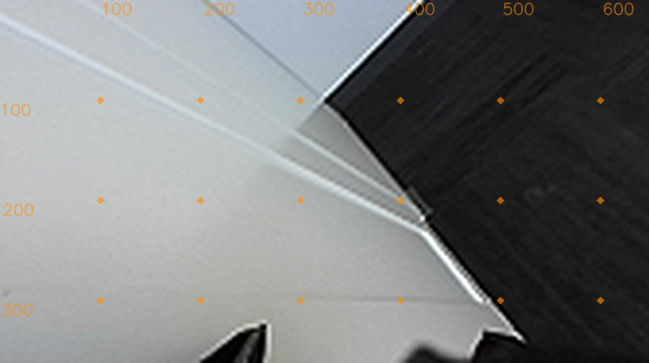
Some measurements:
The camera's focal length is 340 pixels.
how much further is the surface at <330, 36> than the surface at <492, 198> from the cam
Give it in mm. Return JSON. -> {"answer_mm": 195}
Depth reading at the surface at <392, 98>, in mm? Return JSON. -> {"answer_mm": 1186}
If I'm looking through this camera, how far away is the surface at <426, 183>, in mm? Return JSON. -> {"answer_mm": 1031}
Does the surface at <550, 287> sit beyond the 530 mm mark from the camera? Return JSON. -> {"answer": true}
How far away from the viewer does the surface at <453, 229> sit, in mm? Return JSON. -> {"answer_mm": 951}
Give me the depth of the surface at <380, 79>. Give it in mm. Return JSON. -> {"answer_mm": 1239}
